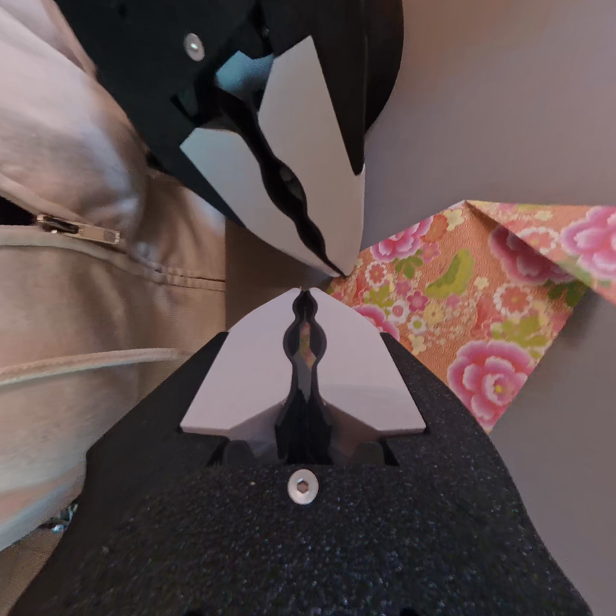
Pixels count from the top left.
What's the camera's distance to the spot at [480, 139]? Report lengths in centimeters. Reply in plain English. The spot at [480, 139] lies at roughly 11.1 cm from the camera.
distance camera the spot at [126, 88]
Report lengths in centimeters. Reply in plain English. The camera sees the spot at [126, 88] at a depth of 9.0 cm.
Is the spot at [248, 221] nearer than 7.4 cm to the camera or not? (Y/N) N
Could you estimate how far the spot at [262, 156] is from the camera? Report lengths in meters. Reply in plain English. The range from the camera to the spot at [262, 156] is 0.102 m.
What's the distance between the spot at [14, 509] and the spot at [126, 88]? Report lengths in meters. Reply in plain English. The vector from the spot at [14, 509] to the spot at [126, 88] has a length of 0.186 m.
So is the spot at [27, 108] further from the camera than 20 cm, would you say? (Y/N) N
